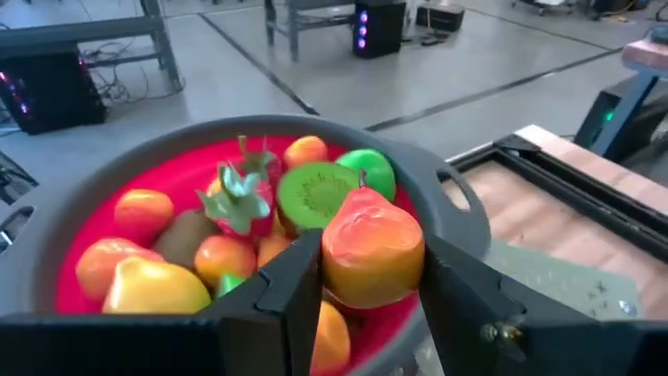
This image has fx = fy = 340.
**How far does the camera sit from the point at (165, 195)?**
20.2 centimeters, roughly.

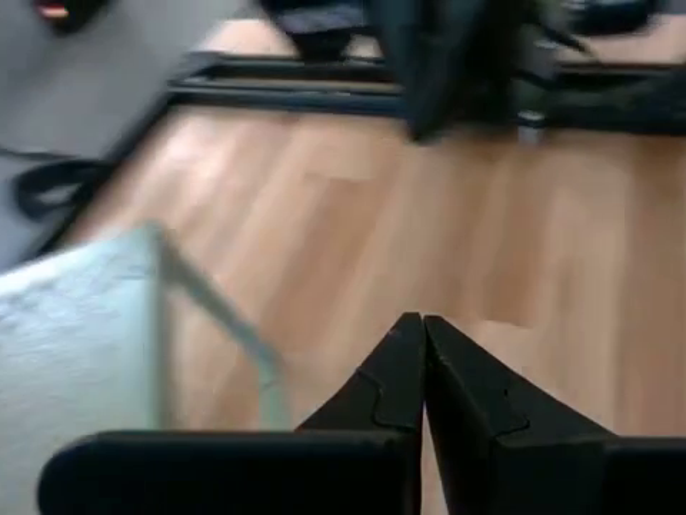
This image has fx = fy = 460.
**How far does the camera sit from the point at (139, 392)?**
17.1 centimeters, roughly.

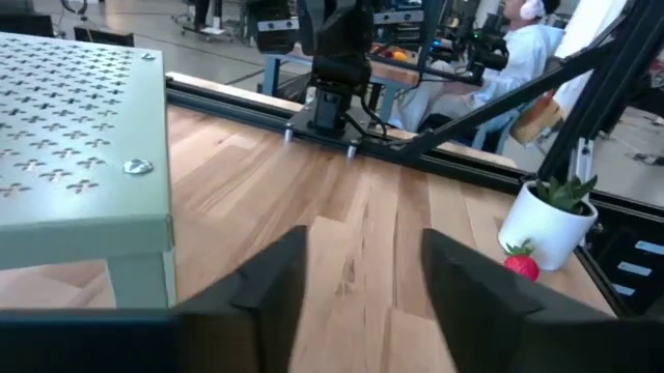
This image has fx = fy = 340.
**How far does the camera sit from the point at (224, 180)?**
40.5 centimeters, roughly.

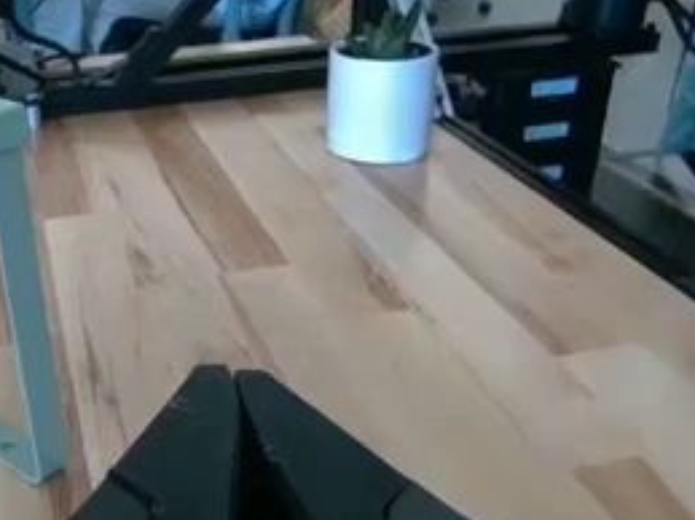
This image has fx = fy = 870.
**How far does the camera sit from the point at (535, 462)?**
36.5 centimeters, roughly.

